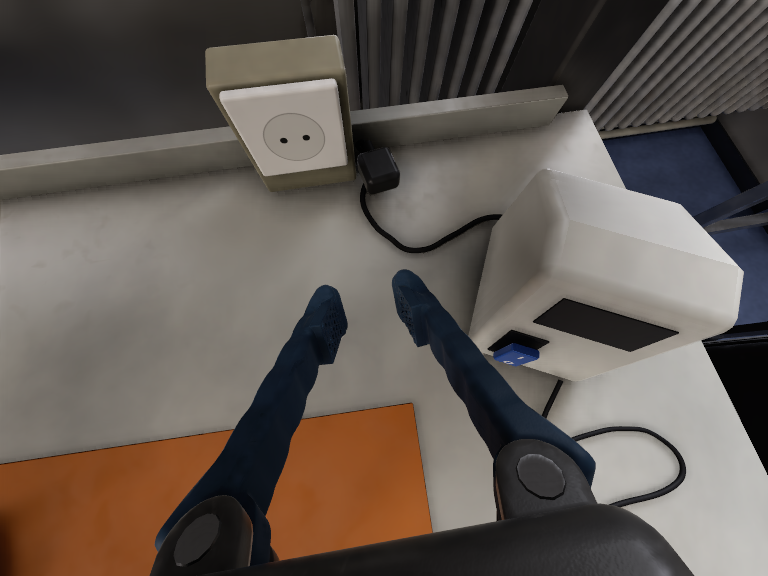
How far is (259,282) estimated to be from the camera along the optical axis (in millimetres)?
286

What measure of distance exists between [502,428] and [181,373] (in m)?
0.289

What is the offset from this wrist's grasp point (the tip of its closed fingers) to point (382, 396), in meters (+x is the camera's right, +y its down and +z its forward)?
(0.008, 0.091, 0.082)

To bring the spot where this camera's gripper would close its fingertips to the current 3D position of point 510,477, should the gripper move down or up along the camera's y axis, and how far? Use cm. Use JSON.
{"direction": "down", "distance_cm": 3.3}

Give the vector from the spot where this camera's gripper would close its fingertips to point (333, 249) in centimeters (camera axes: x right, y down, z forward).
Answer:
(-4.4, -4.9, 12.2)

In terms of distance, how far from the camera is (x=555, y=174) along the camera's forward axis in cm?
20.4

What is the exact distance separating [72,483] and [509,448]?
1.154ft

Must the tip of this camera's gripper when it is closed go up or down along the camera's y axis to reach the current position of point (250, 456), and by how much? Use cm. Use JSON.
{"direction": "down", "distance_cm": 4.1}

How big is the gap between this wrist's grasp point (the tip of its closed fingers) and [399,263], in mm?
127

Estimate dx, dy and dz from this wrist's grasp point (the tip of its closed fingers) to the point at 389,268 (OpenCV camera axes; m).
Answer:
(0.015, -0.029, 0.118)

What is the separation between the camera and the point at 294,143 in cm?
24.4

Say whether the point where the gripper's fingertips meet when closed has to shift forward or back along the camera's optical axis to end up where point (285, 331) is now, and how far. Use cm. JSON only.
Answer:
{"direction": "forward", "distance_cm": 9.7}

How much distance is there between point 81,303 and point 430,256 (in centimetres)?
35.1

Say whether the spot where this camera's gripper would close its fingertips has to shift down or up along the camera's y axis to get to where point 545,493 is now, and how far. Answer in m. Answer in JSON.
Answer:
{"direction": "down", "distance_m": 0.033}

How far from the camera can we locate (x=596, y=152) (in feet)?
1.126

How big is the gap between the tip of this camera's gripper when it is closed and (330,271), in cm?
12.7

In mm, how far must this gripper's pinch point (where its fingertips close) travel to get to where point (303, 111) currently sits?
159

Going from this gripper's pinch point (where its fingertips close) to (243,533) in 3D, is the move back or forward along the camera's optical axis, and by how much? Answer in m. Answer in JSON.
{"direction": "back", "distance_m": 0.113}

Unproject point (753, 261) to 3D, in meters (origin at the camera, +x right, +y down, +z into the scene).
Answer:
(1.542, -0.111, 1.173)

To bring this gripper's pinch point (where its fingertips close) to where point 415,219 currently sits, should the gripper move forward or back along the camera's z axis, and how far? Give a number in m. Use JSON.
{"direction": "forward", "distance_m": 0.135}
